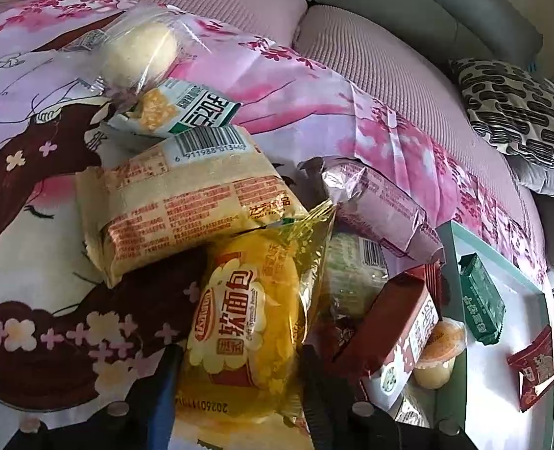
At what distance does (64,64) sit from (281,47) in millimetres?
231

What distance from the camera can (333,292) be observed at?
149 millimetres

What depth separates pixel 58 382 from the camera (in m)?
0.088

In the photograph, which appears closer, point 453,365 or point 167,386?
point 167,386

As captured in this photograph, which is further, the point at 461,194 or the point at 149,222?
the point at 461,194

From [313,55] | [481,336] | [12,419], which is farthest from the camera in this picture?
[313,55]

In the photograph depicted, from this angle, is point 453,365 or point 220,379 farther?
point 453,365

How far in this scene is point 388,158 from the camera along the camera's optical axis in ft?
0.892

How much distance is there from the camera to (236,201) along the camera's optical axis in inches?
5.05

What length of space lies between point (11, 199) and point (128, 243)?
0.082 m

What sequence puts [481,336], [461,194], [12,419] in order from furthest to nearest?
[461,194] → [481,336] → [12,419]

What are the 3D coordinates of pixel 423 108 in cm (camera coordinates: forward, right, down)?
(42.1, 23.8, -19.4)

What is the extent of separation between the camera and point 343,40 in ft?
1.475

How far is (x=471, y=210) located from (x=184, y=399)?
370 mm

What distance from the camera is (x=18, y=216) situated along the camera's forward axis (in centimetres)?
11.1

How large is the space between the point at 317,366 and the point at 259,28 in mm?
437

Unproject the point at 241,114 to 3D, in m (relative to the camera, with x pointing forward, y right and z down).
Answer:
(0.214, -0.024, -0.083)

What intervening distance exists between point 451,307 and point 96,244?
0.227 meters

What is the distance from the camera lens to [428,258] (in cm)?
17.2

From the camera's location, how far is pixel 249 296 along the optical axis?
103mm

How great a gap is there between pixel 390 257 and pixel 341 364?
102 mm

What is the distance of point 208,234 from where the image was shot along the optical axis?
126mm

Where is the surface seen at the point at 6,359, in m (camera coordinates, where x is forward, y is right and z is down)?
(0.080, -0.116, 0.053)
